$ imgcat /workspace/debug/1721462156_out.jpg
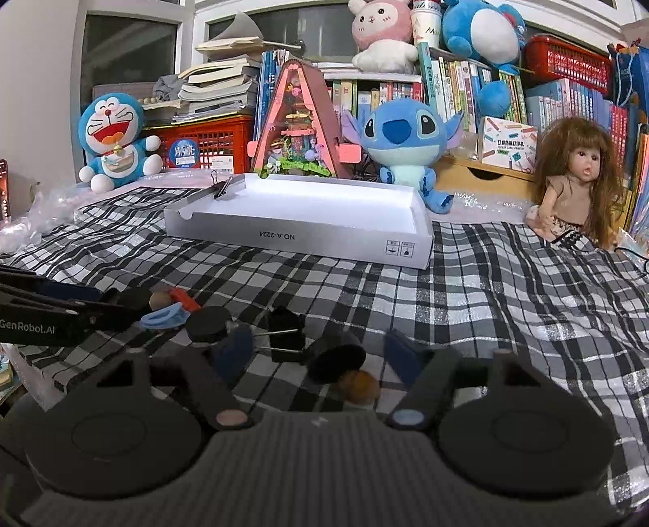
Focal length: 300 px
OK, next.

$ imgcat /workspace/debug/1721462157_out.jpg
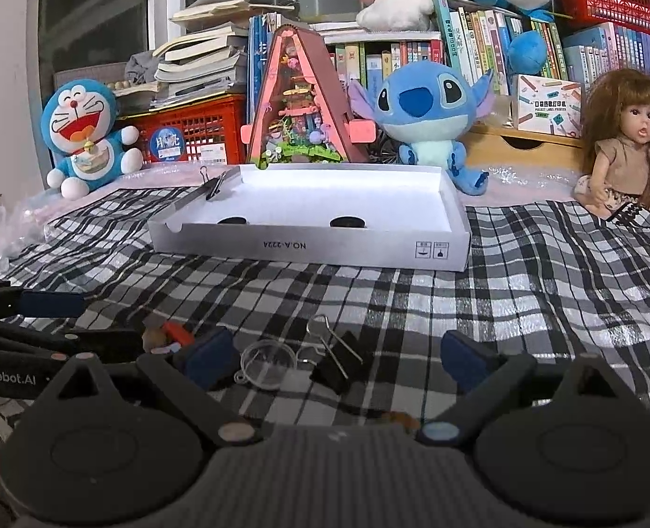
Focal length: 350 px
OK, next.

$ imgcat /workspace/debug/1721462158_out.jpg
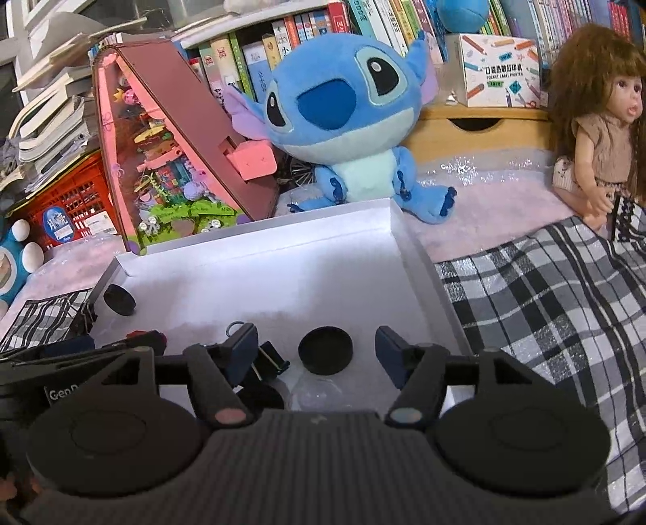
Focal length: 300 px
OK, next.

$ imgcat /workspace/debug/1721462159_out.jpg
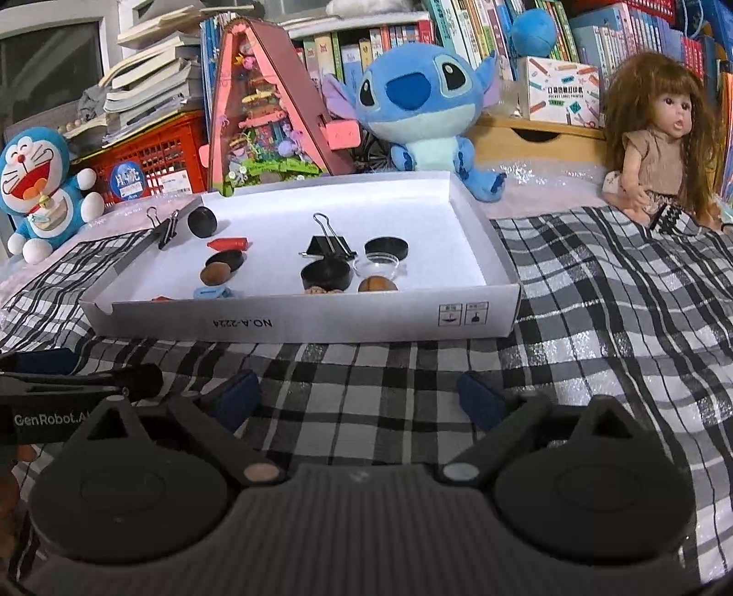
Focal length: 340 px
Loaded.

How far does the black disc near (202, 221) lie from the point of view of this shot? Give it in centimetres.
Its depth is about 32.6 cm.
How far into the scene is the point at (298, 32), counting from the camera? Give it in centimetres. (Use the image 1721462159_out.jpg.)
About 38.5 cm.
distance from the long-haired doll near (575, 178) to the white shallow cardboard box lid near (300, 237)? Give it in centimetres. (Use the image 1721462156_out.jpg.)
It's about 47.5 cm.
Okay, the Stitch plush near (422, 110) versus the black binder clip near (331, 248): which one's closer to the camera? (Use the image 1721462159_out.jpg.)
The black binder clip is nearer.
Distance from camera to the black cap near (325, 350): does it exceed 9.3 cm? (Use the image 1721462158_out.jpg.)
Yes.
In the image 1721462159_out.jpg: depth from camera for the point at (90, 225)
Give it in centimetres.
I'd say 47.0 cm.
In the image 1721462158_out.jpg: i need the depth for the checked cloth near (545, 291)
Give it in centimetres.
It's roughly 16.3 cm from the lens.
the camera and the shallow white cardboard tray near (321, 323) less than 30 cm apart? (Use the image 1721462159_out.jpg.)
Yes.
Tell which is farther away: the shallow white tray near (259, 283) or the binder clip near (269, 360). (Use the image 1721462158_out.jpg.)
The shallow white tray is further away.
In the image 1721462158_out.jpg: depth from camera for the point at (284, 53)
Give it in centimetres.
31.1 cm.
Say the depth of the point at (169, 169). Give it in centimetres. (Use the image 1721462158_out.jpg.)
It's about 27.3 cm away.
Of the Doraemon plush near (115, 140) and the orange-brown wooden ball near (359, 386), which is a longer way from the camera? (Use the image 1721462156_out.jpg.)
It would be the Doraemon plush.
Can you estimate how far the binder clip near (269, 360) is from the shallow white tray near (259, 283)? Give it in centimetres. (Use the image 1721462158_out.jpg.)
I get 8.6 cm.
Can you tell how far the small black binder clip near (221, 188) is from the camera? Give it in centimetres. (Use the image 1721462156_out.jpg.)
The camera is 44.0 cm from the small black binder clip near (221, 188).
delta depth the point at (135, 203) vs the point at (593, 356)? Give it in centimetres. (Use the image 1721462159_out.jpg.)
by 33.7 cm
